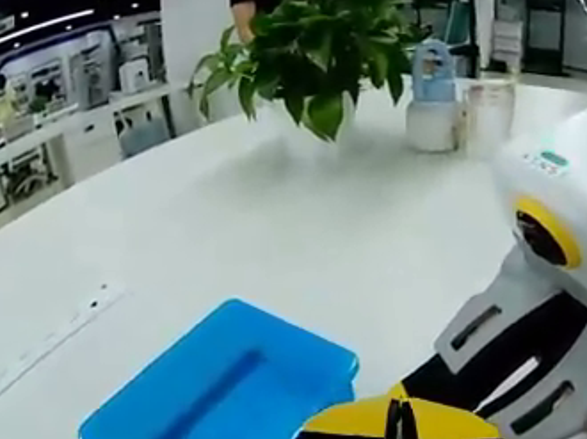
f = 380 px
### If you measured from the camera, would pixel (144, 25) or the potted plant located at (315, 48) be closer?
The nearer one is the potted plant located at (315, 48).

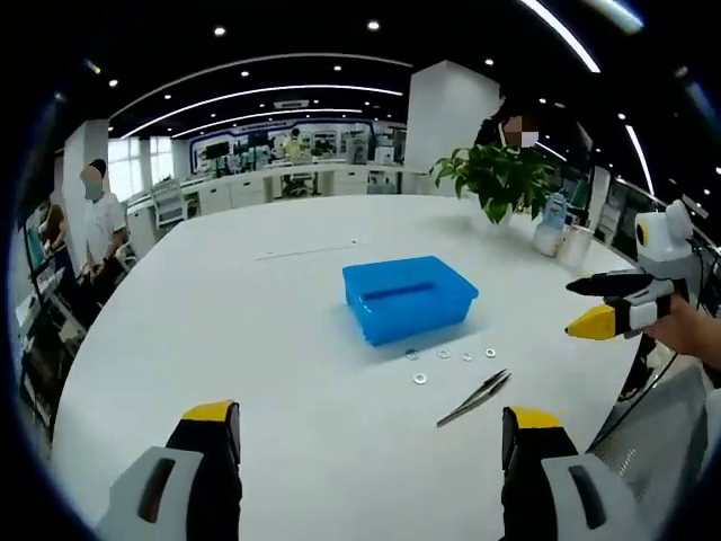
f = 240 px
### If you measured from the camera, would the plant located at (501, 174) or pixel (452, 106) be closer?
The nearer one is the plant located at (501, 174).

